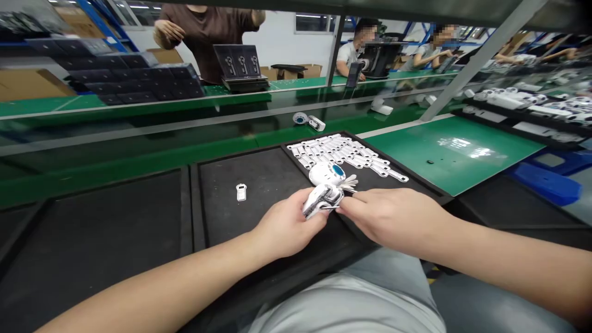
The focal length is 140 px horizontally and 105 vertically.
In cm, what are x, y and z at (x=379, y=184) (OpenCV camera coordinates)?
(21.6, 7.5, 39.4)

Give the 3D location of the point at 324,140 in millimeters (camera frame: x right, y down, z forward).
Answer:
(87, -115, 530)

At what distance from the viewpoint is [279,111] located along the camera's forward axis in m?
1.189

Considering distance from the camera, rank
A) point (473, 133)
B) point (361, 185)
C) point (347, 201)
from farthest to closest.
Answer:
point (473, 133)
point (361, 185)
point (347, 201)

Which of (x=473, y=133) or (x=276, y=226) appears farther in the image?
(x=473, y=133)

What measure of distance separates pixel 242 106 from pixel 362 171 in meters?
1.197

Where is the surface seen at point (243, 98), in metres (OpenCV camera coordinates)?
(-0.401, -0.608, 1.006)

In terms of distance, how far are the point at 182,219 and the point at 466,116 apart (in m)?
1.302

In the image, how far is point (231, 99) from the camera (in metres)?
1.005

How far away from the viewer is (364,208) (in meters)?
0.159

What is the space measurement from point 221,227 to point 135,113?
4.084ft

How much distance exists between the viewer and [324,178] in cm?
23.8

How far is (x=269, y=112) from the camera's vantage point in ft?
3.884

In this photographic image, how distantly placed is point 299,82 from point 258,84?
41.6cm

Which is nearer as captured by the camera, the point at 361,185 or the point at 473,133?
the point at 361,185

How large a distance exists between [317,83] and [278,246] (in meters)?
1.434

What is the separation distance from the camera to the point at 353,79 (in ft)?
3.687

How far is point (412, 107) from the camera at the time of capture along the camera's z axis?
3.172 feet

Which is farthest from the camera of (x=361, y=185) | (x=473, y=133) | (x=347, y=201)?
(x=473, y=133)

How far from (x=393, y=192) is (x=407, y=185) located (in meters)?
0.287

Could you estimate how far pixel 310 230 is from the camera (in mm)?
184

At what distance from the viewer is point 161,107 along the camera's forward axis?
921 mm
